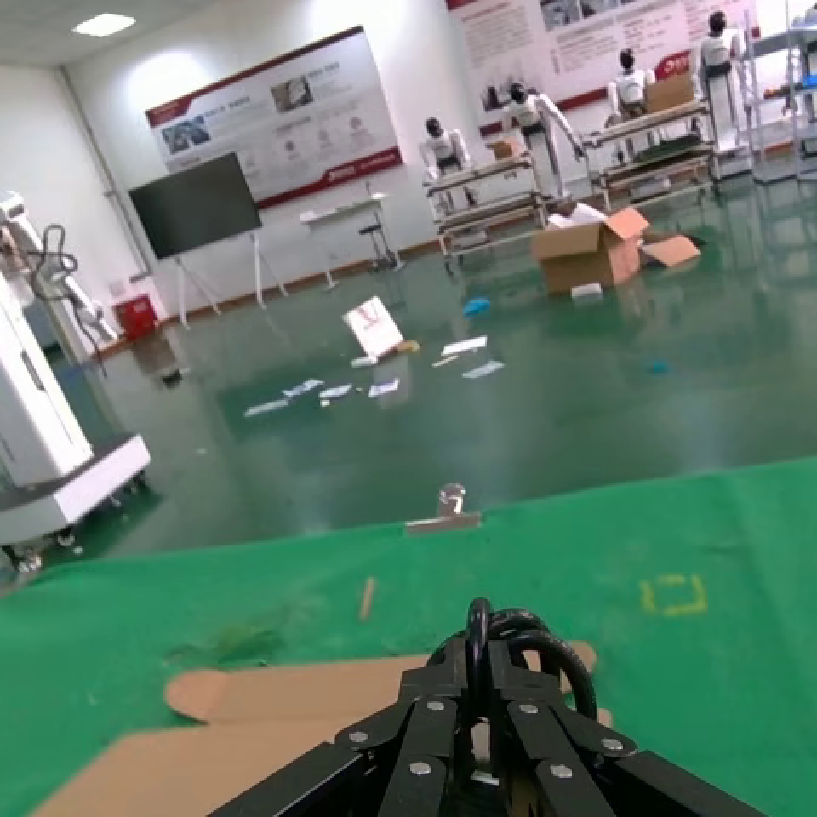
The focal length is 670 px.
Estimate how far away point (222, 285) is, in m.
7.730
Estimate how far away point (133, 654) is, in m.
0.568
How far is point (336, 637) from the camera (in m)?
0.513
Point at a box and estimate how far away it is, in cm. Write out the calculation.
Position in the image: (593, 254)
Opposite edges: (543, 268), (638, 242)
Apparent size = √((638 - 543)² + (268 - 242)²) = 98 px
Actual size ≈ 60.9 cm
Distance = focal length × actual size / apparent size = 670 × 60.9 / 98 = 416.4 cm
